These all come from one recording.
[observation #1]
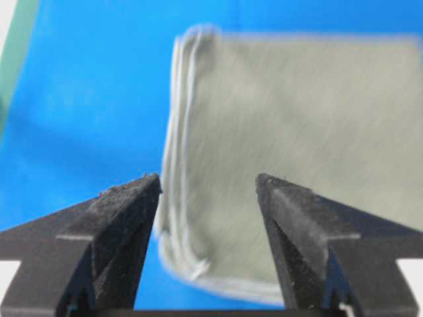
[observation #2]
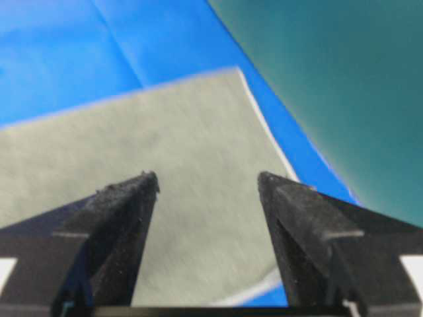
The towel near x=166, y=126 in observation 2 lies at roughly 17.0 inches from the camera.
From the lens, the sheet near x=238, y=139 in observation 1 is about 15.6 inches away.
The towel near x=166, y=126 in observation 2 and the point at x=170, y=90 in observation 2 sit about 1.9 inches from each other.
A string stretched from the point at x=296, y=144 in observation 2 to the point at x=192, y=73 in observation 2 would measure 5.5 inches.
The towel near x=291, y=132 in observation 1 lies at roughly 15.7 inches from the camera.
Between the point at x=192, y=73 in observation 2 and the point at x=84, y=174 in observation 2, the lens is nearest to the point at x=84, y=174 in observation 2.
